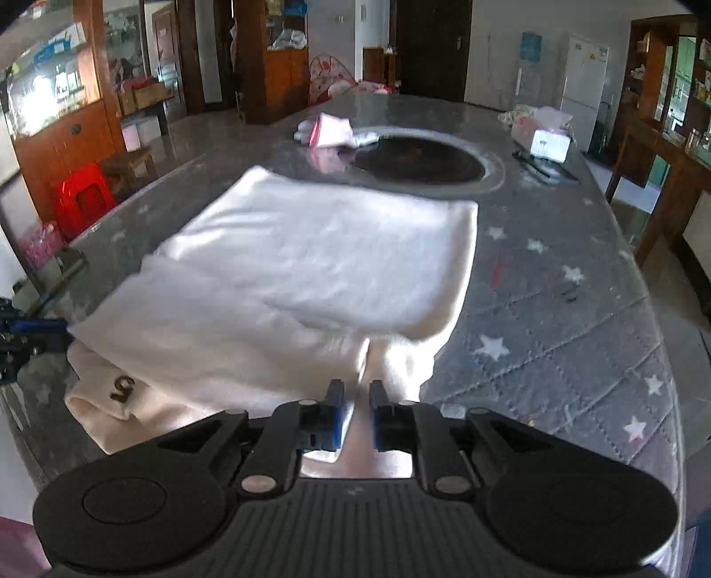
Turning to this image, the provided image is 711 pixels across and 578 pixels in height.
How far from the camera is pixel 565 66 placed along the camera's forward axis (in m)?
2.357

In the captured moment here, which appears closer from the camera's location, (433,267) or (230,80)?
(433,267)

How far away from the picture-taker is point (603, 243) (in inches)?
12.72

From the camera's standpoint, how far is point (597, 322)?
0.232 meters

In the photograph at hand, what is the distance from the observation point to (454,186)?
40.2cm

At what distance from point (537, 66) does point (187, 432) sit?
453.2cm

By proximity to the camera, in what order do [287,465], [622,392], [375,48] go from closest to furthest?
[287,465], [622,392], [375,48]

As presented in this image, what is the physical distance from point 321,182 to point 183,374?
30.1 cm

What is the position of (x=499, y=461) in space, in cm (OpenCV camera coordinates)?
(2.9, 3.2, 5.8)

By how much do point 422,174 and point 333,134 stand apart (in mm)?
172

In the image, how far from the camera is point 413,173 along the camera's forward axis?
16.96 inches

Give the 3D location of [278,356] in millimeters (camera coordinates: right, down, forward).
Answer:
(-47, 30, 195)

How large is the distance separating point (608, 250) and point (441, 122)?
0.498 m

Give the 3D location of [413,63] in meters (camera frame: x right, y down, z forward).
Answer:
(0.773, -3.270, 3.494)

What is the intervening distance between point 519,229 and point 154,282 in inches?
14.48

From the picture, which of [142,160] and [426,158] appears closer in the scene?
[426,158]

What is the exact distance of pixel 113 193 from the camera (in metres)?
1.510

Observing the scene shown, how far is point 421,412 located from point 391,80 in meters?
4.416

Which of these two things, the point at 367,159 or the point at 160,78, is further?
the point at 160,78

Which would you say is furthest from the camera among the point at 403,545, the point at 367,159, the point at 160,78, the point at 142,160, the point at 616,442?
the point at 160,78

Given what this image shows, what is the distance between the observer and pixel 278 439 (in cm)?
7.2

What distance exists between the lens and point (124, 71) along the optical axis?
2.922 metres

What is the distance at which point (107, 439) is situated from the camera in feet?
0.465
